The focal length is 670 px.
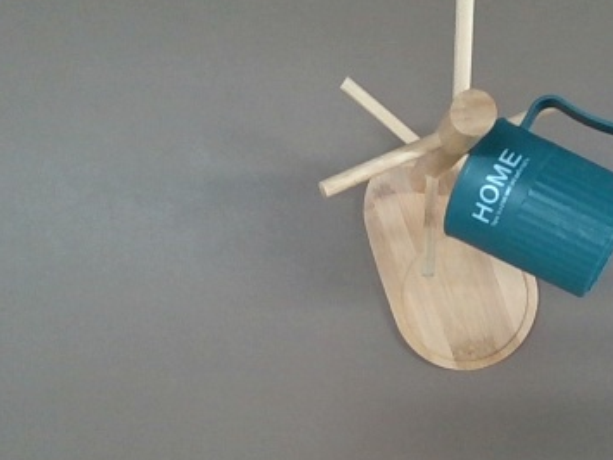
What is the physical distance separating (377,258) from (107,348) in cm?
26.4

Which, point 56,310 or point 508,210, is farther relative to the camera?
point 56,310

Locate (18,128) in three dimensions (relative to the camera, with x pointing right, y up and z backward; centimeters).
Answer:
(-26.1, 9.0, -65.6)

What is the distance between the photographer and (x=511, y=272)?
2.003 ft

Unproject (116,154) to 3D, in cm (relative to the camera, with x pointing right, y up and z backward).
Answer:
(-17.2, 6.7, -64.8)

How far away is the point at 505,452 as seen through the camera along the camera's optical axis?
24.06 inches

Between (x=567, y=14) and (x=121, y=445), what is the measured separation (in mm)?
584

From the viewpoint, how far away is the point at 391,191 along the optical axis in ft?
2.04

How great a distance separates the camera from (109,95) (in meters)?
0.65

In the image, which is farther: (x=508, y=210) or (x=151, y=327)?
(x=151, y=327)

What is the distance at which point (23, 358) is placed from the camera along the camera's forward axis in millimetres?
646

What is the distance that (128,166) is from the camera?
64.7 centimetres

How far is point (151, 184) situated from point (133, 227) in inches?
1.69

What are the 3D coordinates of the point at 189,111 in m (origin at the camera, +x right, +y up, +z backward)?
(-0.106, 0.107, -0.646)

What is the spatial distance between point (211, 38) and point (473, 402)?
0.42 metres

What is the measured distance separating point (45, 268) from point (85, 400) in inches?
5.00

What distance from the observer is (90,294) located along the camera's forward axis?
64.5 centimetres

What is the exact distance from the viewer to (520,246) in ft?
1.25

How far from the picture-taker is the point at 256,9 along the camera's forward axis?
0.65m

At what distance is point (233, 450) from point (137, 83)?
351mm
